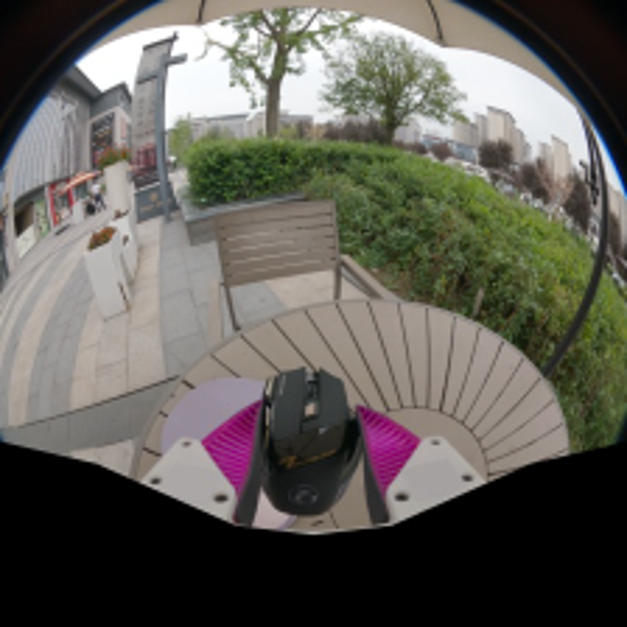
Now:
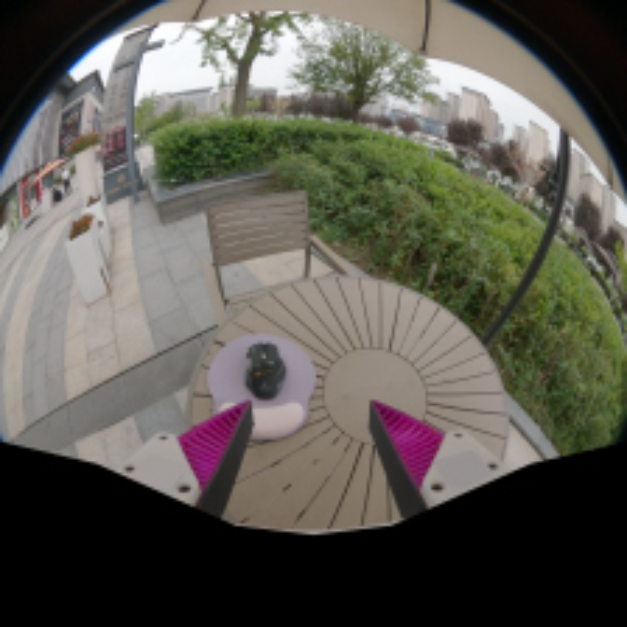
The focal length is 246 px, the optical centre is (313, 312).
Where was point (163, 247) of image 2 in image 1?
[189, 268]
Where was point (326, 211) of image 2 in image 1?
[362, 234]
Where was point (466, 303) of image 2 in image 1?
[514, 334]
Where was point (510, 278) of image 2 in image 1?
[560, 302]
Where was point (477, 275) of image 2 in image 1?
[527, 301]
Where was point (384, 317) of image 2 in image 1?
[433, 357]
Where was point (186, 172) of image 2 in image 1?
[216, 191]
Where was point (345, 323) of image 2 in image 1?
[376, 366]
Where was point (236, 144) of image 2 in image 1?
[268, 164]
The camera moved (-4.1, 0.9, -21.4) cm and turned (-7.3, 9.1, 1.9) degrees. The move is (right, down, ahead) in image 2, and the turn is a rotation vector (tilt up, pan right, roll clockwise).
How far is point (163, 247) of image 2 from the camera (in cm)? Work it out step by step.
In image 1: (189, 268)
Lens distortion: too large to triangulate
Estimated depth ≈ 215.6 cm
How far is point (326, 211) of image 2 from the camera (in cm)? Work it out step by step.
In image 1: (362, 234)
Lens distortion: too large to triangulate
Estimated depth ≈ 237.4 cm
